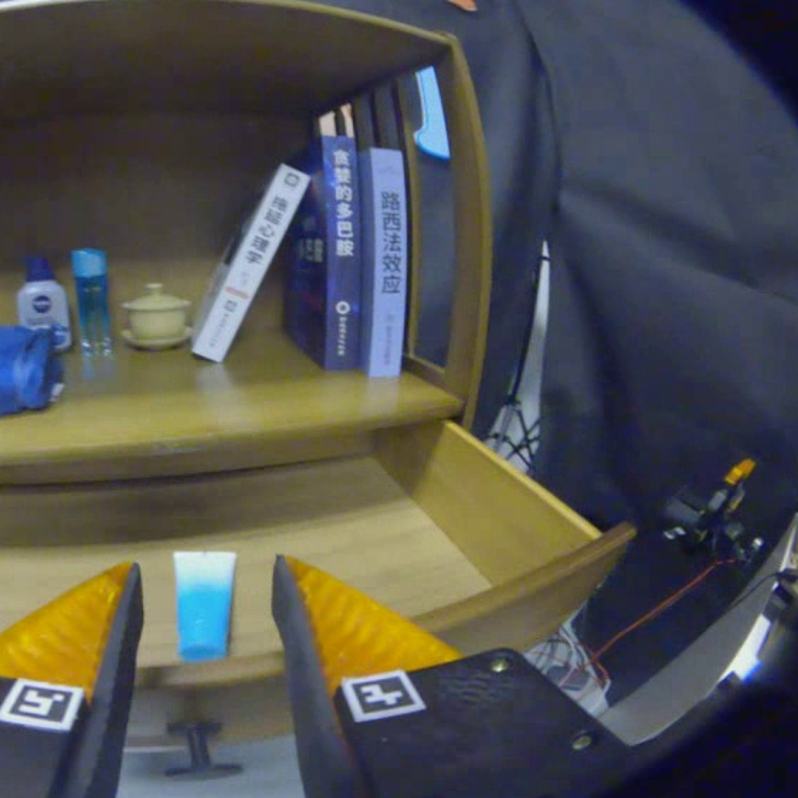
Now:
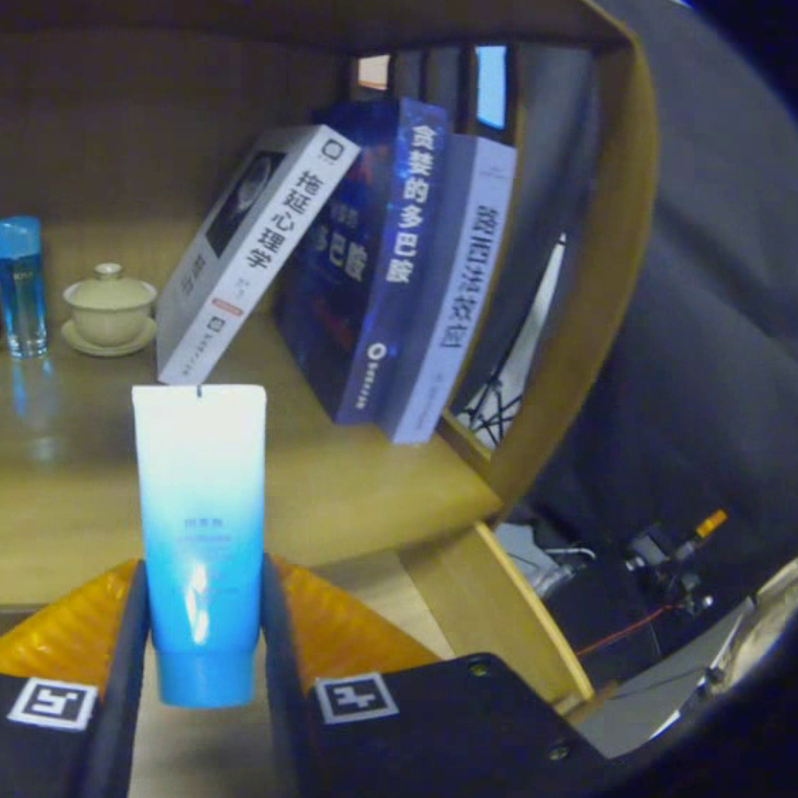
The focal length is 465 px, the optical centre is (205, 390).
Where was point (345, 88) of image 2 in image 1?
[312, 142]
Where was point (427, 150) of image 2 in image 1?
[345, 166]
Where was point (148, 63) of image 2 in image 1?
[170, 142]
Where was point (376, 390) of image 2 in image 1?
[350, 339]
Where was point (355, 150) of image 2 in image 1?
[306, 179]
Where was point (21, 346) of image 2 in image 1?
[92, 347]
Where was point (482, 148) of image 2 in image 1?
[375, 154]
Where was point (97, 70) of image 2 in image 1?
[135, 149]
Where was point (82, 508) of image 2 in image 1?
[137, 407]
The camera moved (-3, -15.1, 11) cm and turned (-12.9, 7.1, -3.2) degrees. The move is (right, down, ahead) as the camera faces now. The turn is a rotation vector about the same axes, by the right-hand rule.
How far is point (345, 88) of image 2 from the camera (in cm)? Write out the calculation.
In image 1: (312, 142)
Lens distortion: too large to triangulate
Estimated depth ≈ 38.4 cm
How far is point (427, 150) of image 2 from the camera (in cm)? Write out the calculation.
In image 1: (345, 166)
Lens distortion: too large to triangulate
Estimated depth ≈ 22.6 cm
